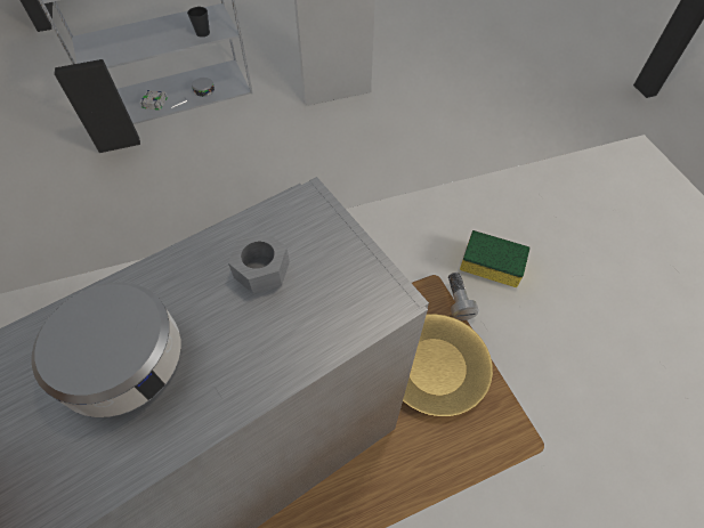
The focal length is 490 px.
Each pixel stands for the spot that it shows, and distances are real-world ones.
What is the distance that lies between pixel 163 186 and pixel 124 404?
1515 mm

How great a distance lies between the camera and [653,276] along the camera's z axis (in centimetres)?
74.7

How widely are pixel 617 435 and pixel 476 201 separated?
1.340ft

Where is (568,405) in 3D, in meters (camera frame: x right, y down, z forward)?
(0.283, 0.184, 0.635)

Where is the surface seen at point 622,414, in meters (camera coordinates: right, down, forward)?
(0.349, 0.194, 0.629)

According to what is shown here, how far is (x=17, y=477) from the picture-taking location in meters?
0.291

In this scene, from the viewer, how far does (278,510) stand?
21.94 inches

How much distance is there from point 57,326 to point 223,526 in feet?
0.873

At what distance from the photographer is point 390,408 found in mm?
520

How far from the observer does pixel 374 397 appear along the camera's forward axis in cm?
44.7

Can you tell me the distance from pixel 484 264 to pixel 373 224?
193mm

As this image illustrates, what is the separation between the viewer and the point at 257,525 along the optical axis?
546 millimetres

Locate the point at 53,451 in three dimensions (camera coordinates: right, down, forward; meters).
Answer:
(-0.186, 0.116, 0.300)

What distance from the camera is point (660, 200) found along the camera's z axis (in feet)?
2.737

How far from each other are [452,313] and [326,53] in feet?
4.525

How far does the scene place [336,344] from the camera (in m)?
0.340

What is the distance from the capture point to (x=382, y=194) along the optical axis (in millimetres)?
1659

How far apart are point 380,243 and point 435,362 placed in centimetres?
21.6
